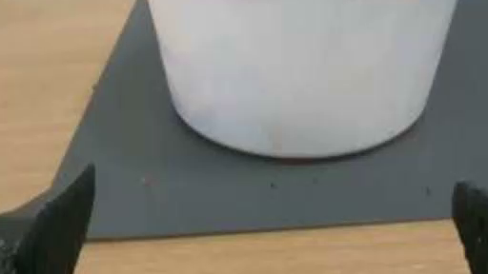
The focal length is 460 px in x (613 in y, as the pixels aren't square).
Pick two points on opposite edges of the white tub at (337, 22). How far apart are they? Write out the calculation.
Physical size ≈ 17.8 cm
Opposite edges: (157, 34), (451, 16)
Size in the image = √((451 − 157)² + (34 − 16)²) = 295 px
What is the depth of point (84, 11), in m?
0.552
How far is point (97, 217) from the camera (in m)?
0.261
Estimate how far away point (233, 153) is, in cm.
29.8
